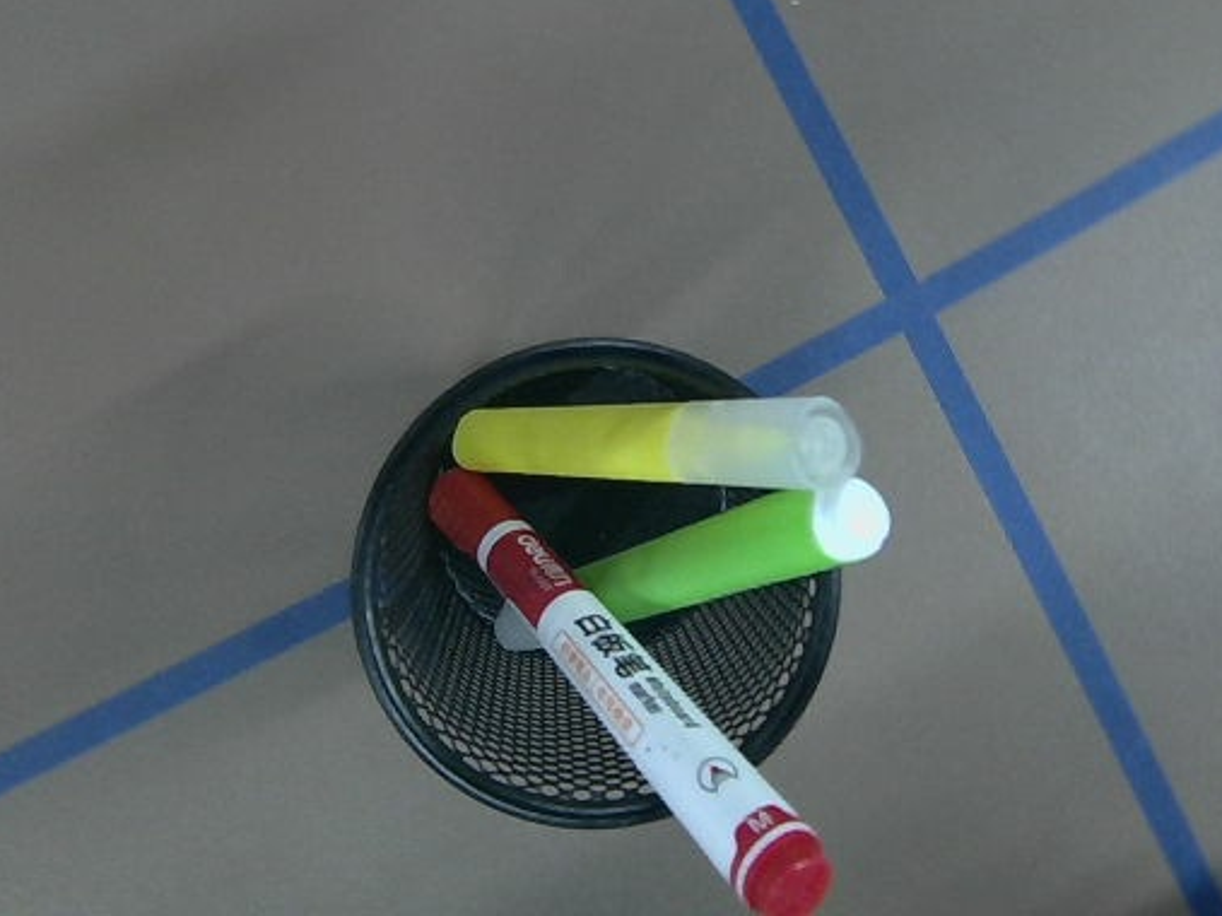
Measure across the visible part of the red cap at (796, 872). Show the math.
Real span ≈ 1.4 cm
Edges: (748, 872), (832, 872)
Span in pixels = 832 − 748 = 84 px
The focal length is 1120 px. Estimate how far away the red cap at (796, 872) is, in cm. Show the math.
Depth = focal length × real span / span in pixels = 1120 × 1.4 / 84 = 18.7 cm
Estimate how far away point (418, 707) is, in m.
0.21
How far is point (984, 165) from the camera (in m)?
0.31
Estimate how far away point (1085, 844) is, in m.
0.31
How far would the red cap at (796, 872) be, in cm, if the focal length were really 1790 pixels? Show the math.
Depth = focal length × real span / span in pixels = 1790 × 1.4 / 84 = 29.8 cm
